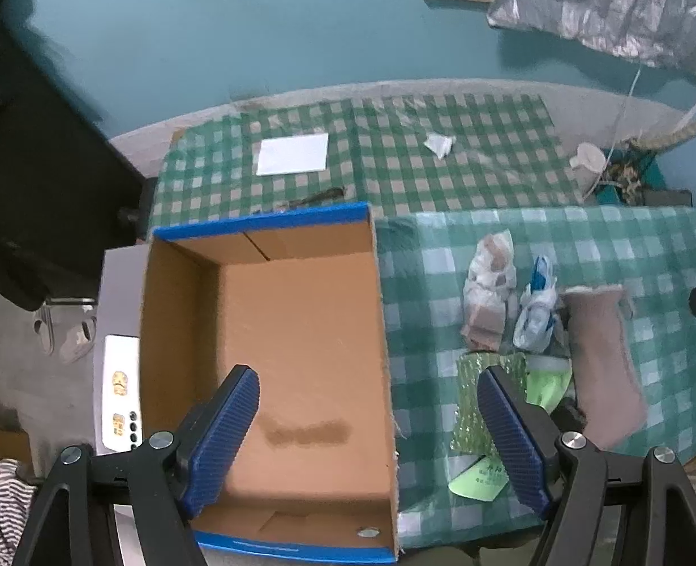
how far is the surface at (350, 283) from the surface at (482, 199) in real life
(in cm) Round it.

Approx. 53 cm.

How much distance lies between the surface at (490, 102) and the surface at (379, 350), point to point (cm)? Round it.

Approx. 84 cm.

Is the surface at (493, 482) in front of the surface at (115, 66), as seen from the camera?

Yep.

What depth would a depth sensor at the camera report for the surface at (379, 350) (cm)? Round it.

Approx. 37 cm.

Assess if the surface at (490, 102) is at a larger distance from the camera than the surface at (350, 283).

Yep.

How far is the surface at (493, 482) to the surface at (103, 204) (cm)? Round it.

Approx. 124 cm.

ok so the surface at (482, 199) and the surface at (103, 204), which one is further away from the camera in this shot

The surface at (103, 204).

